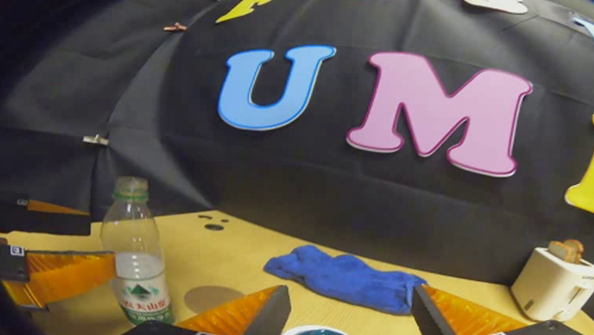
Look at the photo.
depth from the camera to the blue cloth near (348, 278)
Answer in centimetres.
Approx. 42.9 cm.
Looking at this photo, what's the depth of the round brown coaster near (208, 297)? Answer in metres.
Approx. 0.320 m.
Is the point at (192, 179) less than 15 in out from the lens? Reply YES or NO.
NO.
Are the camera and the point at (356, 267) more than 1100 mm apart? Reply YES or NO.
NO.
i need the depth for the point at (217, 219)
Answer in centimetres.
Approx. 74.1 cm.
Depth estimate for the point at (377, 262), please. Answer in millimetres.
Approx. 552 mm.
